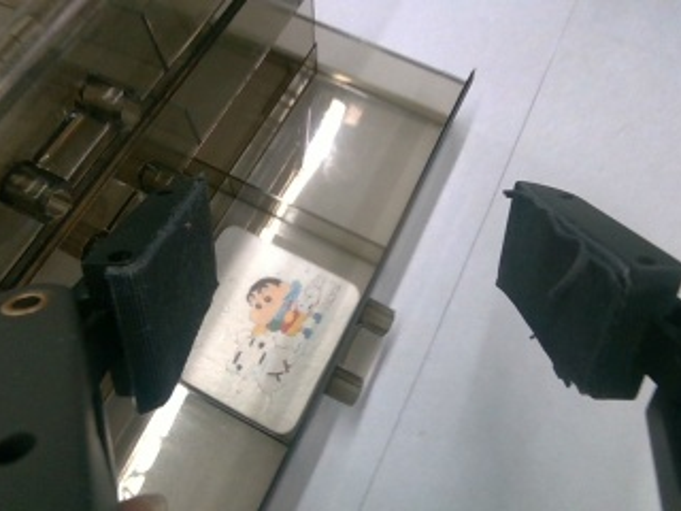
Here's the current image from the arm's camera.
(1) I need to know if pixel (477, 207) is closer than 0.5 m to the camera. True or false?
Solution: true
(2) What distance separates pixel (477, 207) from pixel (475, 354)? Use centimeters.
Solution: 6.0 cm
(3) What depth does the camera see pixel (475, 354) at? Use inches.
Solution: 6.6 in
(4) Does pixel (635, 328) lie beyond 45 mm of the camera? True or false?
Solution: true
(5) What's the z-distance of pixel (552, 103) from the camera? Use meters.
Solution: 0.210 m
